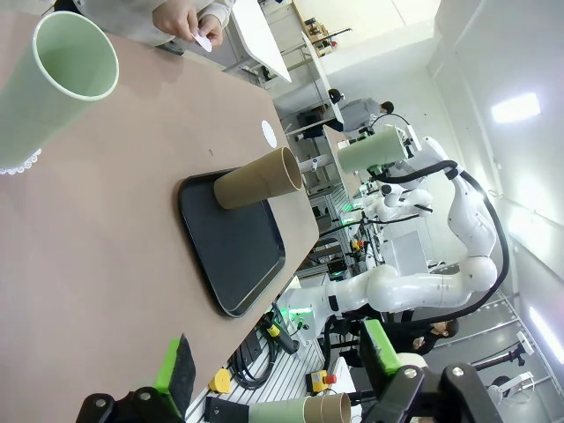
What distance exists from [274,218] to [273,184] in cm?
27.1

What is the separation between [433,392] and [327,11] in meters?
4.98

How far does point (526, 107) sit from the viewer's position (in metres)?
2.29

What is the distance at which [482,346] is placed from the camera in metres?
2.85

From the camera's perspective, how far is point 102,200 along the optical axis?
363mm

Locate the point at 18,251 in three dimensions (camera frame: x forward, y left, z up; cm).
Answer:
(23.8, 25.5, -3.3)

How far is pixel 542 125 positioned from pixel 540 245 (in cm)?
132.2

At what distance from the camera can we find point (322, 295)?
1.05 metres

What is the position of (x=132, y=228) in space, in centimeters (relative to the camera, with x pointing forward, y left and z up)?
(40.0, 19.5, -1.5)

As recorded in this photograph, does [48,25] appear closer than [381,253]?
Yes

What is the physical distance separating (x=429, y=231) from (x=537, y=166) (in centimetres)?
202.0

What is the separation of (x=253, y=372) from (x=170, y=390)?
78.8 cm

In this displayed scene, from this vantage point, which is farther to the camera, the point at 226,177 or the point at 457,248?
the point at 457,248

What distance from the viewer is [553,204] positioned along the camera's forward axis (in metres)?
2.27

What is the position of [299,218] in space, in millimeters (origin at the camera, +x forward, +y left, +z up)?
(1049, -70, -4)

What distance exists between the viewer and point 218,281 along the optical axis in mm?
540

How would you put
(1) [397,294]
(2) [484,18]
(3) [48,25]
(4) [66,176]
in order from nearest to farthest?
(3) [48,25] < (4) [66,176] < (1) [397,294] < (2) [484,18]

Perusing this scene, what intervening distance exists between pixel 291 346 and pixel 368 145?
634mm

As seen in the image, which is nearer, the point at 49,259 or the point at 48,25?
the point at 48,25

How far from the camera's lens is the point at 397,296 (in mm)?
922

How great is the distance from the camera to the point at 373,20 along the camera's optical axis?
3802 mm

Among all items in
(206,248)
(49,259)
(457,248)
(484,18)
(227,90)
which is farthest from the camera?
(457,248)

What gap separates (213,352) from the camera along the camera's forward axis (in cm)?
46.8
